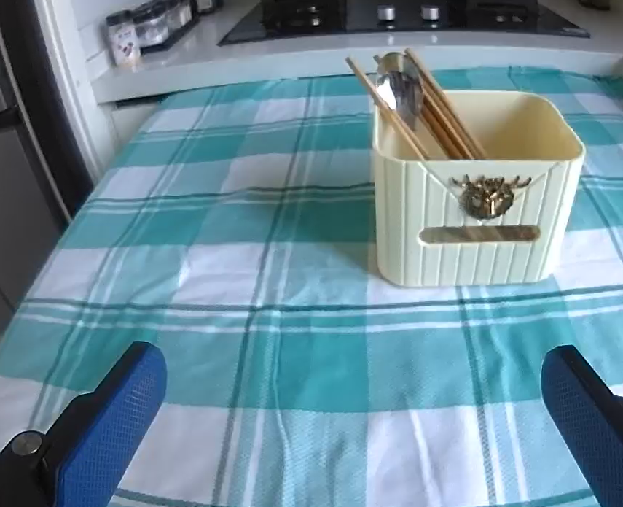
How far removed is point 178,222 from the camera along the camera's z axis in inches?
17.81

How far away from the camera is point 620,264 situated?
0.330 metres

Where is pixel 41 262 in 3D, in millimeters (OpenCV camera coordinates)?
(-688, 34, 1001)

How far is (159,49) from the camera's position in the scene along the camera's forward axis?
0.790 metres

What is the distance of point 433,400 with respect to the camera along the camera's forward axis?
27.6 cm

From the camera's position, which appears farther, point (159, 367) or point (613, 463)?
point (159, 367)

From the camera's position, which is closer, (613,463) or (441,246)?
(613,463)

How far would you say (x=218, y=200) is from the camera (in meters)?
0.471

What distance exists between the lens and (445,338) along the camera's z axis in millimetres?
311

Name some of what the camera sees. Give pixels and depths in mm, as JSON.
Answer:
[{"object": "teal plaid cloth", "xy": [283, 246], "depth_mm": 405}, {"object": "metal spoon", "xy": [403, 90], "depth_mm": 335}, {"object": "cream ribbed utensil holder", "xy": [476, 192], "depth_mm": 281}]

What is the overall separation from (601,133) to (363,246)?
0.380 m

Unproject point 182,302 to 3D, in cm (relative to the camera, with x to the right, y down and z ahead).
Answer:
(-10.9, 4.2, 37.0)

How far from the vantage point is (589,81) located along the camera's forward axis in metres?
0.613

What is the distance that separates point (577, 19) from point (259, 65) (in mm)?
707

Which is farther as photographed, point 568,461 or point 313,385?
point 313,385

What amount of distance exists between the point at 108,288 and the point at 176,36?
65.9 centimetres

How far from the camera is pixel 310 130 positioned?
0.561 metres

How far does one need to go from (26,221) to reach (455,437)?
1037 mm
